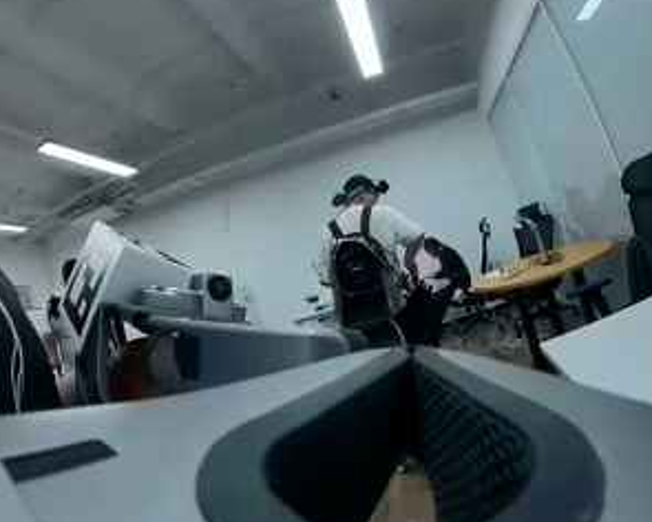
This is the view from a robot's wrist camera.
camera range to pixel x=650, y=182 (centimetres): 92.8
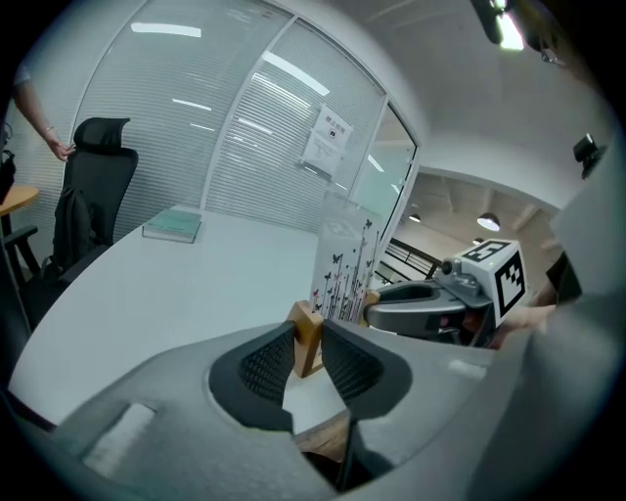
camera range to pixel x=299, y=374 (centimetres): 11.4
